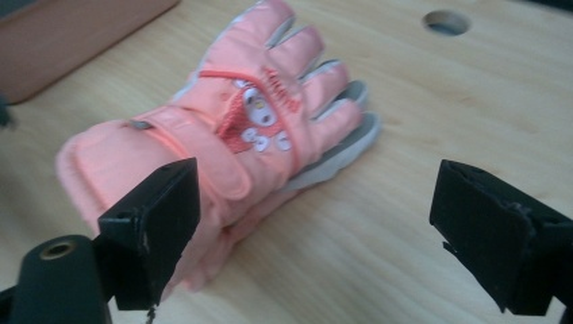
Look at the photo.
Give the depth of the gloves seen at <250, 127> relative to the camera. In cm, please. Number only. 17.3
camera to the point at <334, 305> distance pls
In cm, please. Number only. 18.5
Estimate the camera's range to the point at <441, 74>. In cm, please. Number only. 28.8
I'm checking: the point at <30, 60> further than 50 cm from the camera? No.
